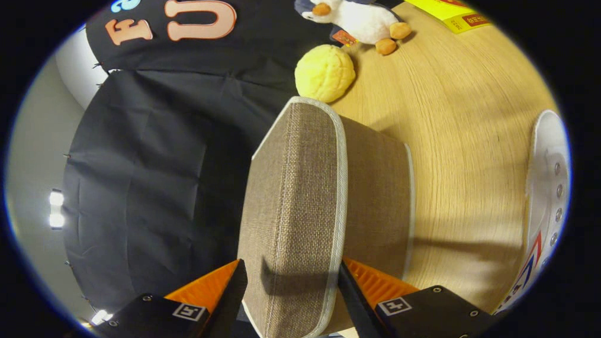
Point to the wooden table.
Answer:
(465, 139)

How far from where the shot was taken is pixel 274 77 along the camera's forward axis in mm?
920

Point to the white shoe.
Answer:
[545,198]

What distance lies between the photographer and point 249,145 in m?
0.968

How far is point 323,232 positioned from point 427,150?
0.194 meters

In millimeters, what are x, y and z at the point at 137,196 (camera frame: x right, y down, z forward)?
(-810, 143, 709)

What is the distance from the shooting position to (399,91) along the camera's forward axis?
277 millimetres

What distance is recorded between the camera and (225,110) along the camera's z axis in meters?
0.923

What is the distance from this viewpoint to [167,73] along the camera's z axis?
2.520 ft

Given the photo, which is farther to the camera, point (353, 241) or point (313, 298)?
point (353, 241)

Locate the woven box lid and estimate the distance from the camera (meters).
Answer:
[296, 216], 0.126 meters

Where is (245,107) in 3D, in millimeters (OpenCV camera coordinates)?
(-281, -374, 941)

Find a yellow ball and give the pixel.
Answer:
(325, 73)

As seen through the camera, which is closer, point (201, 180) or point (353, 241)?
point (353, 241)

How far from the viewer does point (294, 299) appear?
0.354ft

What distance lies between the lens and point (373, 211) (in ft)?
0.587

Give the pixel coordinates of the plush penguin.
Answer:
[354,18]

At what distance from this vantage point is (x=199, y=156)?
0.862 m

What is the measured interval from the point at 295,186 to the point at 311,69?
0.380 metres

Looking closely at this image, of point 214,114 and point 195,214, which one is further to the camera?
point 214,114

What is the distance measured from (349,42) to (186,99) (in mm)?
892

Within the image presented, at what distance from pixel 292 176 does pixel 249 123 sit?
2.995 feet
